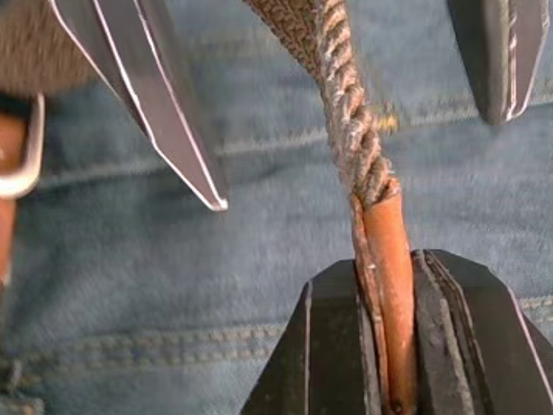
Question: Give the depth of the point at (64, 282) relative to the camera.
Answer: The z-distance from the camera to the point at (64, 282) is 18.1 centimetres.

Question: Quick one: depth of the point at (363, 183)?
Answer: The point at (363, 183) lies at roughly 7.9 centimetres from the camera.

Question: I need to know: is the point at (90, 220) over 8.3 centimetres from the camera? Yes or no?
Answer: yes

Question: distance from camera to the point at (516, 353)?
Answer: The point at (516, 353) is at a depth of 6.5 centimetres.

